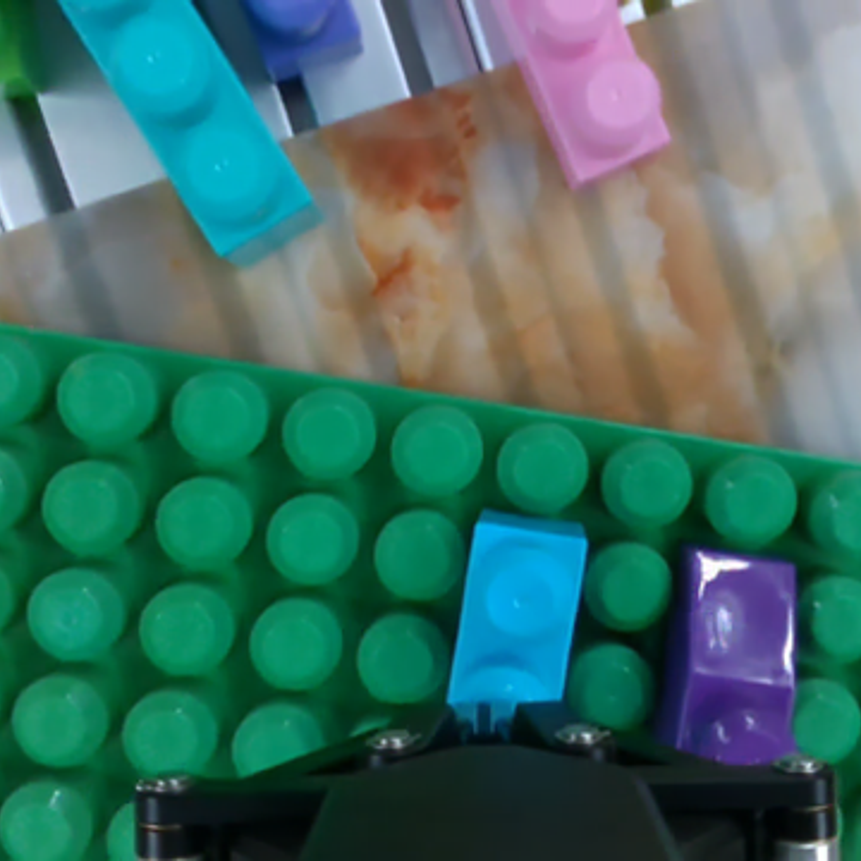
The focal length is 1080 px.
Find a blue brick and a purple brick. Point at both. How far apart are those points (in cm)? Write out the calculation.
Blue brick: pixel (166, 99), depth ≈ 28.9 cm
Purple brick: pixel (730, 668), depth ≈ 30.3 cm
Offset in the image plane ≈ 21.8 cm
Depth offset = 30.3 − 28.9 = 1.4 cm
Straight-line distance = √(offset in the image plane² + depth offset²) = √(21.8² + 1.4²) = 21.8 cm
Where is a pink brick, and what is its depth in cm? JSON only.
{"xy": [591, 82], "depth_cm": 31.2}
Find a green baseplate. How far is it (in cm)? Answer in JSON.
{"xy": [214, 510], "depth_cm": 31.0}
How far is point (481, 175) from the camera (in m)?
0.350
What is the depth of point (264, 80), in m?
0.345
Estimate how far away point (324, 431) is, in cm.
30.7
